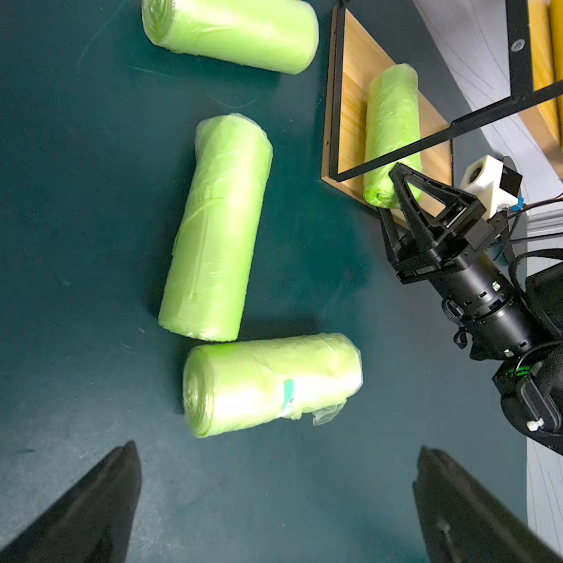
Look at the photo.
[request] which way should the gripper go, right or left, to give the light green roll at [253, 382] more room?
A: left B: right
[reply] B
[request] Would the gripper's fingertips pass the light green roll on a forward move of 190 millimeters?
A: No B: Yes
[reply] B
